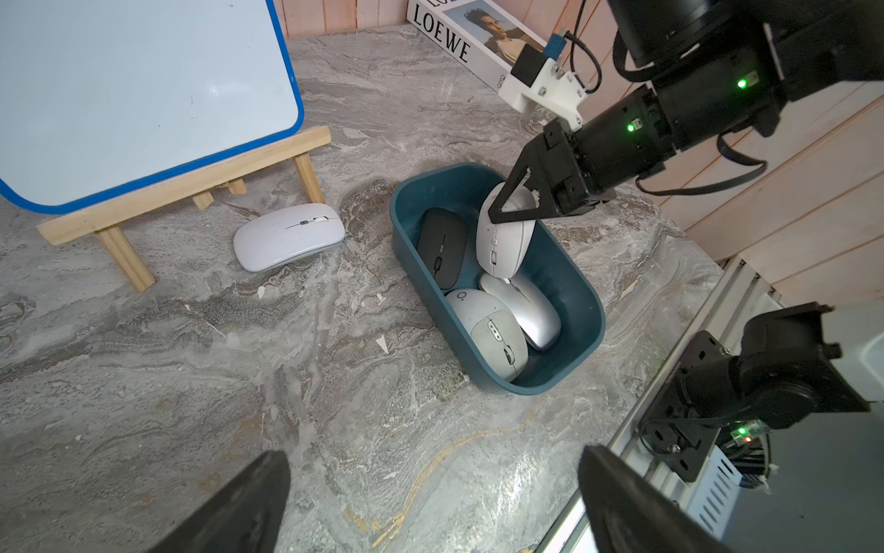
- Left or right: which way must the jaws travel to line up with the storage box at <456, 189>?
= right
- Relative to the claw's center line in the wrist camera, how far up or down is the storage box at <456, 189>? Measure in inches.
= 0.3 up
- How far the fingers are from the wooden easel at <99, 220>? Measure in inches. Leave out the unit.
= 11.2
- Determine how far the end effector tips are from the white mouse at <296, 231>. Measure in inches. Leave out the unit.
= 11.1
